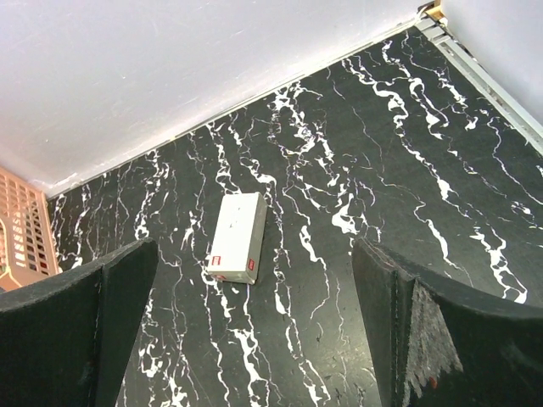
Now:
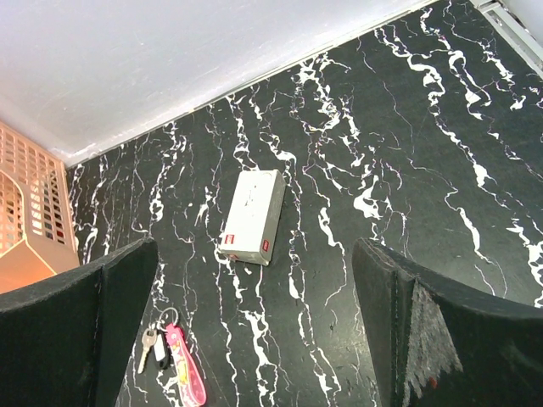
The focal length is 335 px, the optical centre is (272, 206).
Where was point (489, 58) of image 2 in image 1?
[444, 85]
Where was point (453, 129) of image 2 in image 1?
[417, 148]
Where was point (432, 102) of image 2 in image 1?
[397, 124]
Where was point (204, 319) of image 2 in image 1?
[195, 340]
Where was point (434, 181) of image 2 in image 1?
[404, 197]
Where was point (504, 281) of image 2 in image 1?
[471, 284]
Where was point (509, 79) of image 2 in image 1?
[462, 102]
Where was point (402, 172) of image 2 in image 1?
[375, 189]
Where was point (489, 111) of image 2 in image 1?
[448, 131]
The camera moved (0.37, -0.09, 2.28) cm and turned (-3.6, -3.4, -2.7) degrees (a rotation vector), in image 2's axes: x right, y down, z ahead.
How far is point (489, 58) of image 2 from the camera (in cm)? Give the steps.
Match in image 1: (444, 85)
Lens distortion: small
Corrected for the turn = (444, 85) rotated by (3.6, 3.4, 2.7) degrees = (481, 65)
Shift in x = 481 - 489 = -8 px, too small to triangulate
Depth: about 42.1 cm
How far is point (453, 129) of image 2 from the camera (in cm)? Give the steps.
Match in image 1: (417, 148)
Lens distortion: small
Corrected for the turn = (417, 148) rotated by (3.6, 3.4, 2.7) degrees = (446, 132)
Shift in x = 446 - 453 = -7 px, too small to triangulate
Depth: about 39.6 cm
